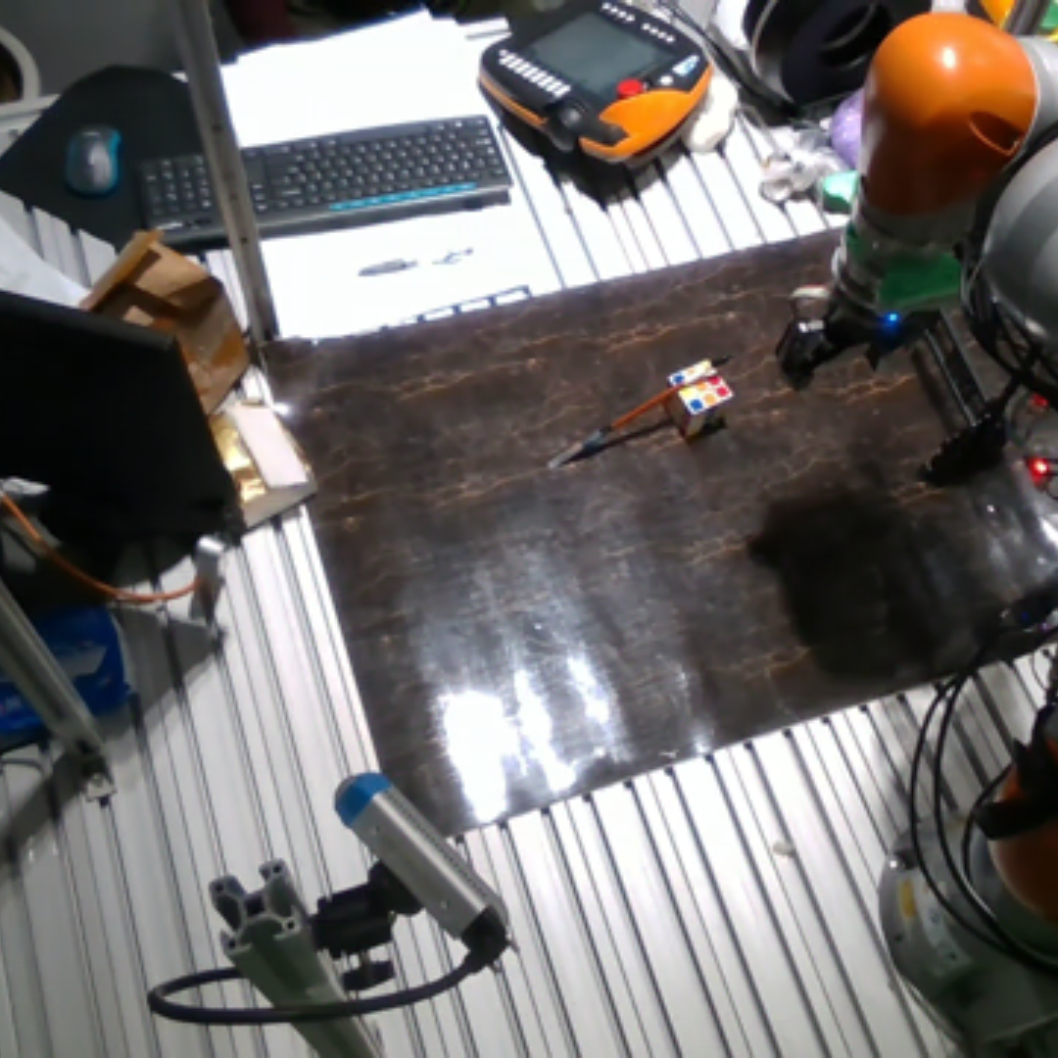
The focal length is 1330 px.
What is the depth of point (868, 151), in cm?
103.5
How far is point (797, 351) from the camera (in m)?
1.247
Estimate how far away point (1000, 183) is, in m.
1.011
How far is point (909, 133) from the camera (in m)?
0.973
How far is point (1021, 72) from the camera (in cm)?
97.0
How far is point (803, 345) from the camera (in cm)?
124.0
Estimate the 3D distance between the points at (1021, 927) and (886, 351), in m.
0.576
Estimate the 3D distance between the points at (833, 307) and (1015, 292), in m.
0.348
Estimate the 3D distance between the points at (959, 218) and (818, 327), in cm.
21.1
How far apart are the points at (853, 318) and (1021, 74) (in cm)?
28.8
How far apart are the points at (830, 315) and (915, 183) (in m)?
0.234
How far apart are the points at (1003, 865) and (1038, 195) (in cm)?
47.6
